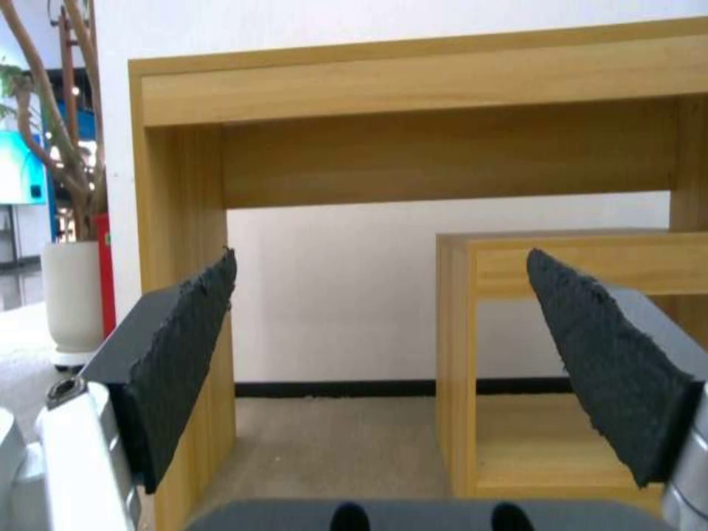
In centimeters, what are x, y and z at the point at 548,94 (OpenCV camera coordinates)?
(36.2, -24.0, 66.2)

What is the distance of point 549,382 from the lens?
126.9 cm

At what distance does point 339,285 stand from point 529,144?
70.4 cm

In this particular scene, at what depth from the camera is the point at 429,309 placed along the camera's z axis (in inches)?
51.19

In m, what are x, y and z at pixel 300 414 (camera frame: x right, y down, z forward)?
(-0.184, 0.382, 1.223)

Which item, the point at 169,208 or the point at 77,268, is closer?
the point at 169,208

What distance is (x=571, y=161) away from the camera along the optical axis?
0.970 m

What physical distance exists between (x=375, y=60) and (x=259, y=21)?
77.7cm

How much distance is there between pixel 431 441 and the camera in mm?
1048

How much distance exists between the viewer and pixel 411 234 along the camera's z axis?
51.03 inches

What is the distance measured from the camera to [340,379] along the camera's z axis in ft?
4.355

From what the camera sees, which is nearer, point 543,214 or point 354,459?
point 354,459

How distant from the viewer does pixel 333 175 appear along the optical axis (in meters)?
1.018

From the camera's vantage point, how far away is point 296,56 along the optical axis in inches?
26.93

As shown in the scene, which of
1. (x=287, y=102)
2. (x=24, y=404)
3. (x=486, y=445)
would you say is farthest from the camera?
(x=24, y=404)

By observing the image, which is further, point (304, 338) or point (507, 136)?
point (304, 338)

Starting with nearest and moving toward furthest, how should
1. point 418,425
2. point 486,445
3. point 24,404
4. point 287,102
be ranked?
1. point 287,102
2. point 486,445
3. point 418,425
4. point 24,404

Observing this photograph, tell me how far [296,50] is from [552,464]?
84.0cm

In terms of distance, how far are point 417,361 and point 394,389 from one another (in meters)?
0.117

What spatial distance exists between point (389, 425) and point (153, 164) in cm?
85.2

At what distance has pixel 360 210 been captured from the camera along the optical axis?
130.4 cm

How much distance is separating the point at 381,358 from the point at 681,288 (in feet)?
2.804

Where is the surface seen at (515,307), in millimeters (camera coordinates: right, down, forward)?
(571, 113, 1257)
